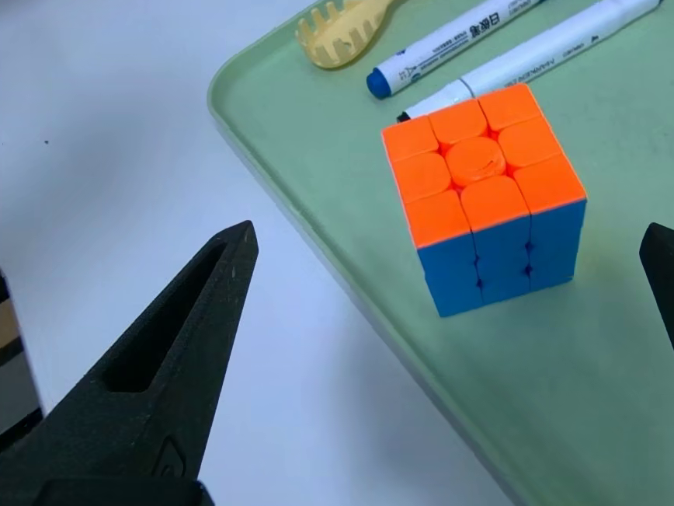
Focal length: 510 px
The cube near 491,191 has a width of 5 centimeters.
From the camera's viewpoint, the farther of the blue-capped marker near 446,42 and the cube near 491,191 is the blue-capped marker.
Taking depth into account, the blue-capped marker near 446,42 and the cube near 491,191 are 14 centimeters apart.
The scene depth at the white marker near 591,26 is 25 centimeters.
